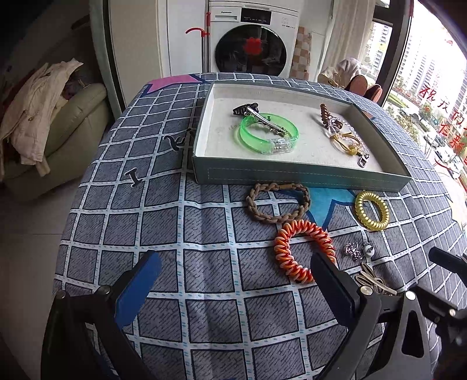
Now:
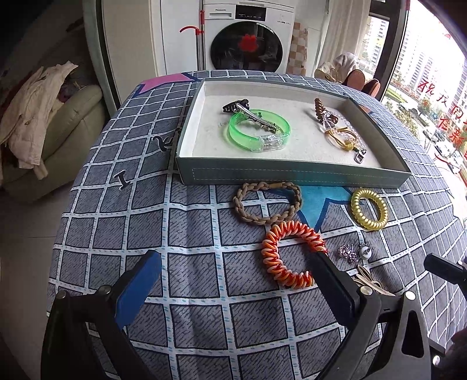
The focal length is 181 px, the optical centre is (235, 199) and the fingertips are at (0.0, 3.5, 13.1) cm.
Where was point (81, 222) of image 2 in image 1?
[91, 219]
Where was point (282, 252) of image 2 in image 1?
[292, 249]
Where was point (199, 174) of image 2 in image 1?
[214, 174]
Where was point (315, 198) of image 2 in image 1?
[322, 199]
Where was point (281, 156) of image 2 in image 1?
[290, 158]
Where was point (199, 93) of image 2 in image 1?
[210, 95]
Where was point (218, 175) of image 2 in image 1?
[232, 175]
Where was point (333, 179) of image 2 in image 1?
[338, 181]
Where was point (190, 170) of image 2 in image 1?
[205, 169]
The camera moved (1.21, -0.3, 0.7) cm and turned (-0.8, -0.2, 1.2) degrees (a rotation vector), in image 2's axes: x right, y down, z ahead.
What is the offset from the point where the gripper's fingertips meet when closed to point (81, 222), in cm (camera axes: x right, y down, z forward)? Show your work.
Same point in image 1: (91, 219)
Lens distortion: too large to triangulate
Depth ≈ 13.9 cm
Right of the camera ≈ -16.4 cm
Down from the camera ≈ 2.4 cm
Offset = (right, down, depth) − fingertips = (-16.4, 2.4, 13.9) − (0.0, 3.5, 13.1) = (-16.4, -1.1, 0.8) cm
If I closed now, would that point be between the fingertips? no
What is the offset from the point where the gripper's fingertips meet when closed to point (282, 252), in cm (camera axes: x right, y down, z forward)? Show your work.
Same point in image 1: (292, 249)
Lens distortion: too large to triangulate
Depth ≈ 13.4 cm
Right of the camera ≈ 3.6 cm
Down from the camera ≈ 4.1 cm
Offset = (right, down, depth) − fingertips = (3.6, 4.1, 13.4) − (0.0, 3.5, 13.1) = (3.6, 0.6, 0.3) cm
If I closed now, would that point be between the fingertips? maybe
